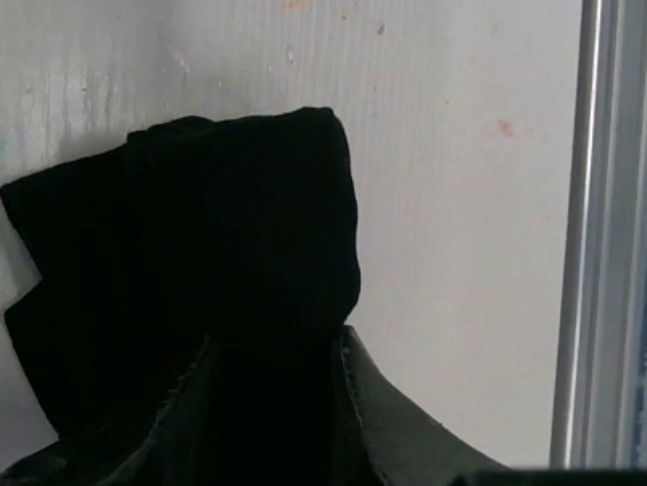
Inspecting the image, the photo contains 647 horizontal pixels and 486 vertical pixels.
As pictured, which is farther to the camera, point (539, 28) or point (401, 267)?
point (539, 28)

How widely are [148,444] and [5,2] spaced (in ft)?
0.32

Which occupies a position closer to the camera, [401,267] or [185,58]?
[185,58]

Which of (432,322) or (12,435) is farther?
(432,322)

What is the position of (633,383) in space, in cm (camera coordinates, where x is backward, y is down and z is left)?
(-31.1, 6.9, -15.3)

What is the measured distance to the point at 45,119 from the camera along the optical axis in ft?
0.43

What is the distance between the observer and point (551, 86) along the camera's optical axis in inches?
9.83

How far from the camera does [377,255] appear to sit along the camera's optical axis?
0.20 m

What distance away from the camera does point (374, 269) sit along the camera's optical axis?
0.20 metres

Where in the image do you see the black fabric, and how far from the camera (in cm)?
[198, 235], 12.6 cm

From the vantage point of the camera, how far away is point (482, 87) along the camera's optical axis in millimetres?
222

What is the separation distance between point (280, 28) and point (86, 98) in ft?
0.19

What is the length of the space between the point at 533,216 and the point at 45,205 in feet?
0.61

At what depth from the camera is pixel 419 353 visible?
0.22 m

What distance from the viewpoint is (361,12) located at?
0.18m

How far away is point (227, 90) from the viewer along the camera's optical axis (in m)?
0.16

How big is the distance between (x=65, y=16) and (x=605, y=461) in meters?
0.30

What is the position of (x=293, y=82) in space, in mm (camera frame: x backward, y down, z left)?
(-171, -44, 8)
